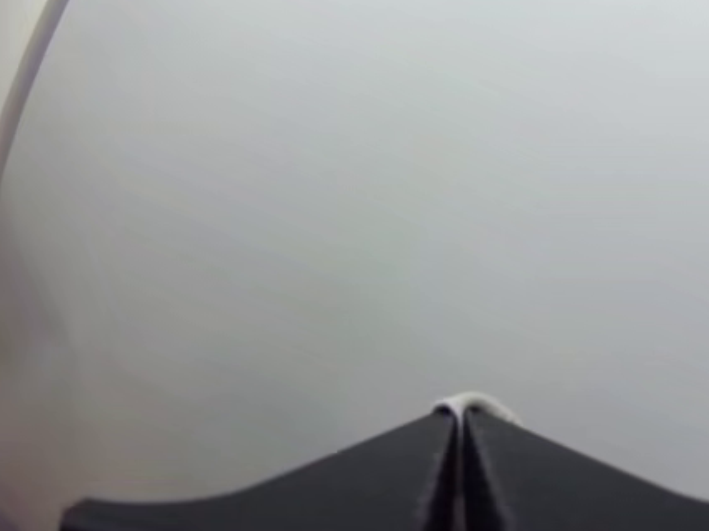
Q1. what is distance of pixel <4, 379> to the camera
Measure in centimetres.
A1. 73.3 cm

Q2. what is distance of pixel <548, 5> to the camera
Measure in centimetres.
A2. 52.7 cm

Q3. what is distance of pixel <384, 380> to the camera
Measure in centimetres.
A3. 61.1 cm

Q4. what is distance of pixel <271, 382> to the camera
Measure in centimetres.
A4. 63.8 cm

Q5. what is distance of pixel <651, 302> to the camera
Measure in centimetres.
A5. 54.0 cm

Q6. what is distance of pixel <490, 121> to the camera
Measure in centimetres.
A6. 55.5 cm

